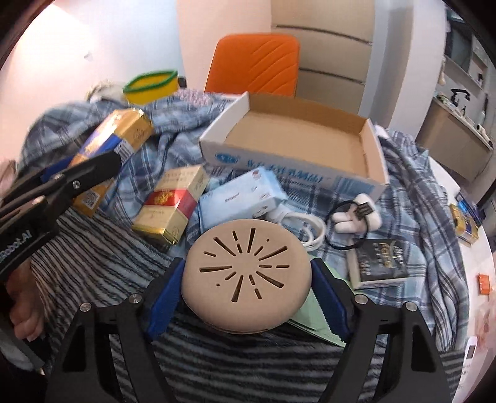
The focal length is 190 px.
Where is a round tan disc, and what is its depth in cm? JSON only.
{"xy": [247, 277], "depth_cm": 9.9}
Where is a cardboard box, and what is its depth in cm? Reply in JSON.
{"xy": [310, 143], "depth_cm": 27.8}
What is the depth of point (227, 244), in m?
0.117
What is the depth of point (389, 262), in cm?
13.4
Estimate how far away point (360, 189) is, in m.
0.189
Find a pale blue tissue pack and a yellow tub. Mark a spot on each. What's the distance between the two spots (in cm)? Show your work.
Pale blue tissue pack: pixel (255, 192), depth ≈ 17.1 cm
Yellow tub: pixel (148, 87), depth ≈ 32.4 cm
Gap across the image ≈ 34.8 cm
Depth gap = 32.4 - 17.1 = 15.3 cm
Straight-line distance = √(gap across the image² + depth gap²) = √(34.8² + 15.3²) = 38.0 cm
